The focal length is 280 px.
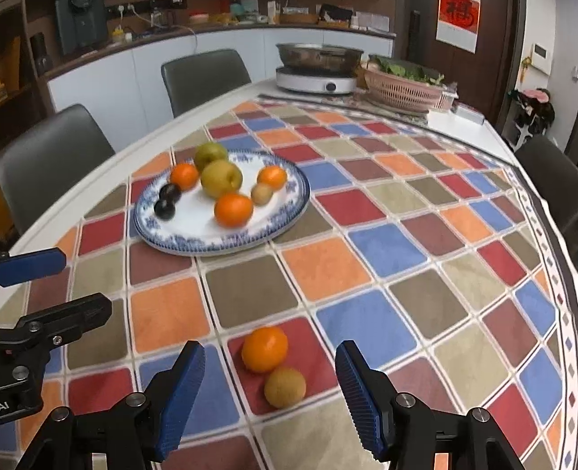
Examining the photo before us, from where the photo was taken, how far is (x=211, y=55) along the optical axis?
825 mm

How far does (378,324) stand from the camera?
212 millimetres

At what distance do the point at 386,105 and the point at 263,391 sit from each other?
73.0cm

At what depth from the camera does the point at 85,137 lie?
25.17 inches

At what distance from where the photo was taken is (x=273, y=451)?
13.8 centimetres

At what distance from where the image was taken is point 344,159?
16.42 inches

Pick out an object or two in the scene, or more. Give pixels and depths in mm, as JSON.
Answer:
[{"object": "small brown kiwi", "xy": [284, 386], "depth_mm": 154}, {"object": "white cooker", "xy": [316, 82], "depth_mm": 664}, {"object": "checkered tablecloth", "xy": [378, 249], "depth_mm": 275}, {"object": "metal pot", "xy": [320, 58], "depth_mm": 626}]

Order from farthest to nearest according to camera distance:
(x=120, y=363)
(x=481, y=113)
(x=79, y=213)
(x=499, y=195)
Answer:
1. (x=481, y=113)
2. (x=499, y=195)
3. (x=79, y=213)
4. (x=120, y=363)

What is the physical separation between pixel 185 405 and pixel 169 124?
62.9 centimetres

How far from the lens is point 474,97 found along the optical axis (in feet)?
5.44

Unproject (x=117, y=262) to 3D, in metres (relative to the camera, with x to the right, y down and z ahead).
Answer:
(-0.184, 0.024, 0.255)

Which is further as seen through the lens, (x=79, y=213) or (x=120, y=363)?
(x=79, y=213)

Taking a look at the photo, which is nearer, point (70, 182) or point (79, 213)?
point (79, 213)

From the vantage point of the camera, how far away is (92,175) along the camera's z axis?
40.3 centimetres

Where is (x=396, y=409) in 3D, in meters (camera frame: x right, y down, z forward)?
(0.034, 0.052, 0.067)

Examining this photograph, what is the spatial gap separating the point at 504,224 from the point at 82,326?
0.49m

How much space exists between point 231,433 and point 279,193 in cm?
26.1

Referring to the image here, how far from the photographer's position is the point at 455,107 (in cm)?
78.6
